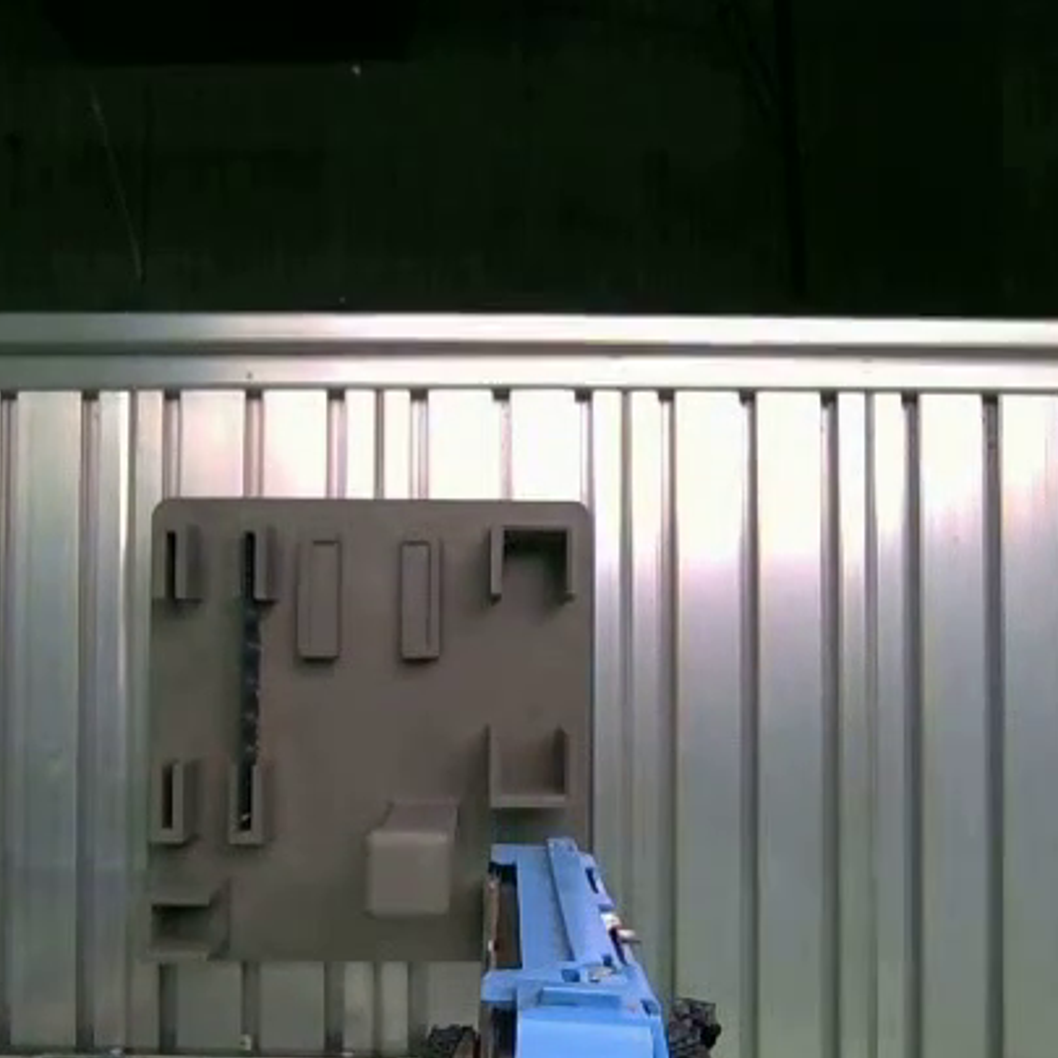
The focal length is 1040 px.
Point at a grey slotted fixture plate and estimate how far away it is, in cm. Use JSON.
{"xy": [374, 735], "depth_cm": 48.5}
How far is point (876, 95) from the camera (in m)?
1.32
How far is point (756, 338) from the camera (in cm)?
49.8
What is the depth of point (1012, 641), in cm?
50.0
